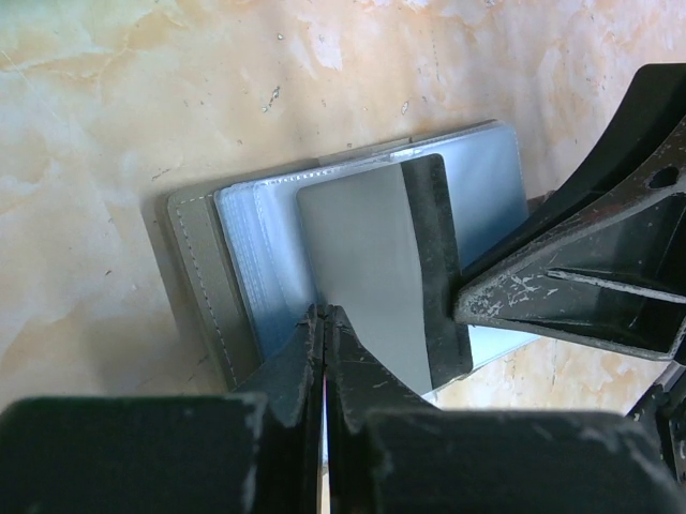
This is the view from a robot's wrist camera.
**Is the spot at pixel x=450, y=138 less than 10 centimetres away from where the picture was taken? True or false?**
False

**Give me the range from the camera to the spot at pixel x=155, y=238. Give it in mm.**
127 millimetres

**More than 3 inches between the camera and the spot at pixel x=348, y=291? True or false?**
True

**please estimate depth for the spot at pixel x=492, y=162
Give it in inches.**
7.2 inches

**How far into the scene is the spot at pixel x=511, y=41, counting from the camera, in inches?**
9.3 inches

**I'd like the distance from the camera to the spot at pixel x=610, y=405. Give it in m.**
0.304 metres

